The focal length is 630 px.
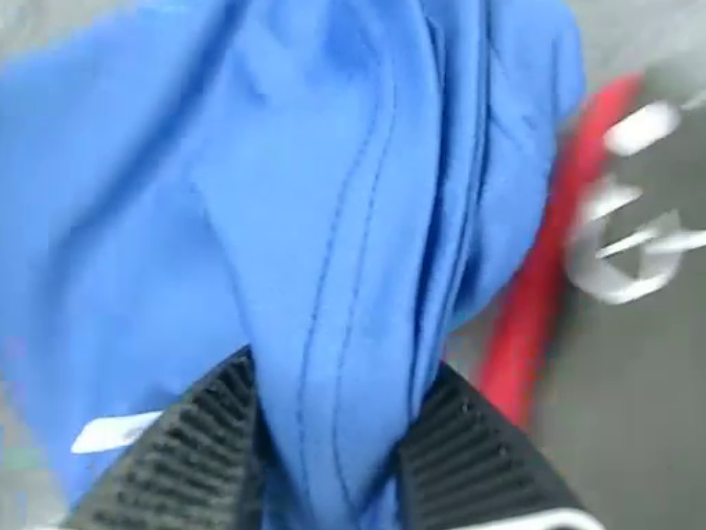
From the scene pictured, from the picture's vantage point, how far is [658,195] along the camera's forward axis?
0.183 meters

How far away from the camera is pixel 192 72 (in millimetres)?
169

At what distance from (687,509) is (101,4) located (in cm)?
23.0

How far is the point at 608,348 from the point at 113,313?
139 millimetres

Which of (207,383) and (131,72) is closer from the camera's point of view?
(207,383)

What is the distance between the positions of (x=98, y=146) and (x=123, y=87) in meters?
0.018

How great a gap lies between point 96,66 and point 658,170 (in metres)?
0.164

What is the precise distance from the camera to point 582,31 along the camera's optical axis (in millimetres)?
201

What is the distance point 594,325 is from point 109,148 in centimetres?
14.6

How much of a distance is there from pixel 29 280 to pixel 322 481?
11.6 centimetres

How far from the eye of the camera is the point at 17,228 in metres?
0.180

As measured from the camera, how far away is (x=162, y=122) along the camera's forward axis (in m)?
0.171

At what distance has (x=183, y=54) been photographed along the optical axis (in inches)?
6.62

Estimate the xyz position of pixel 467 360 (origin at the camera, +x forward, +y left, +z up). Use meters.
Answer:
(0.206, -0.038, -0.032)

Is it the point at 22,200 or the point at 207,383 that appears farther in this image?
the point at 22,200

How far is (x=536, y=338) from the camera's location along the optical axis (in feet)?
0.617

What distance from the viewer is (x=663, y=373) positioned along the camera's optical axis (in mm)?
176

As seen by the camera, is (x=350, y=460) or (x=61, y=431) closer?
(x=350, y=460)

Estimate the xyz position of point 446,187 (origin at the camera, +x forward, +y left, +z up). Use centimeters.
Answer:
(11.0, -1.7, 1.4)

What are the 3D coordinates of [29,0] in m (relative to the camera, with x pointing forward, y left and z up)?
(0.202, 0.102, 0.084)

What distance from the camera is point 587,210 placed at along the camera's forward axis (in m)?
0.186
